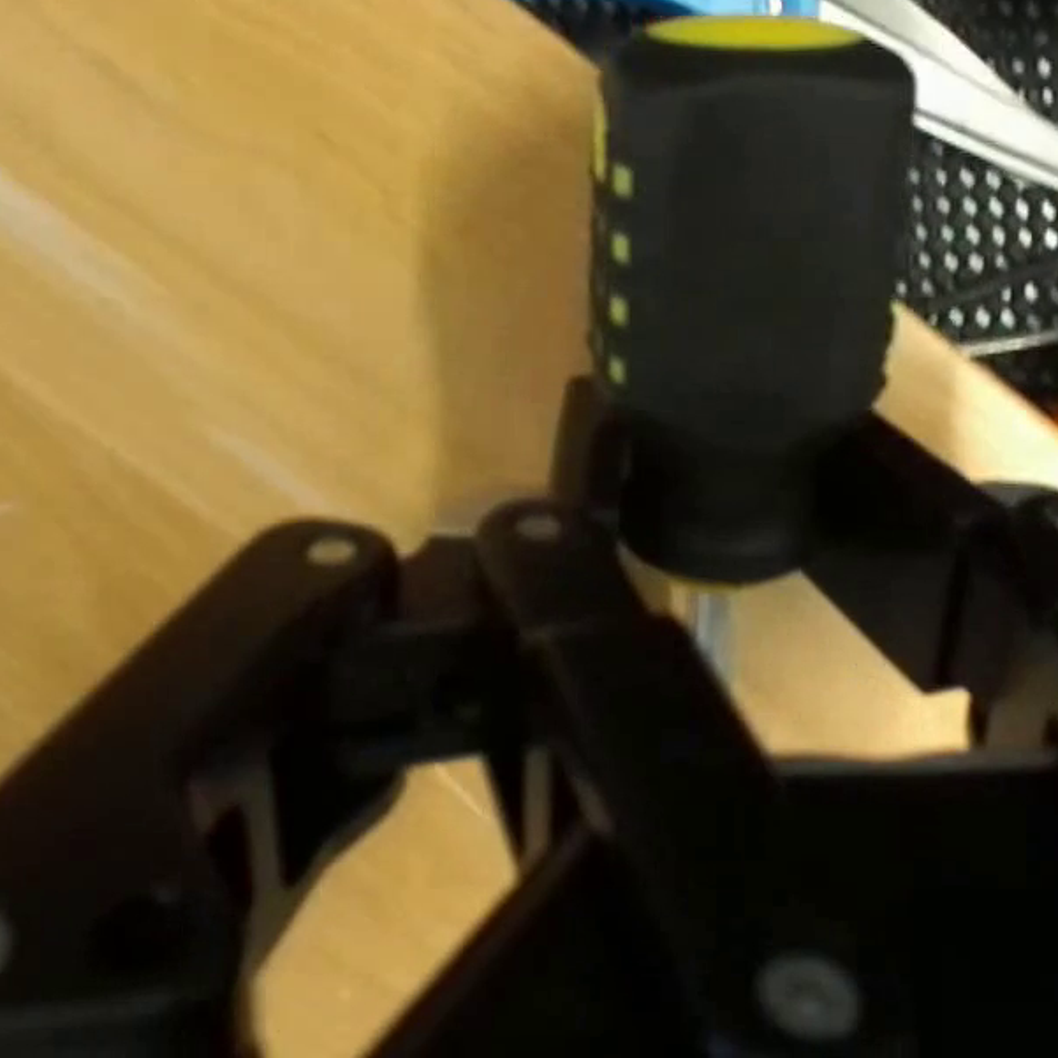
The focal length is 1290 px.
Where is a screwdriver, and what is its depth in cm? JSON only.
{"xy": [756, 233], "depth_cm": 13.4}
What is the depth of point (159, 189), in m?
0.158
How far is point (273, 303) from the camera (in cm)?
16.2
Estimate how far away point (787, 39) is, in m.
0.136
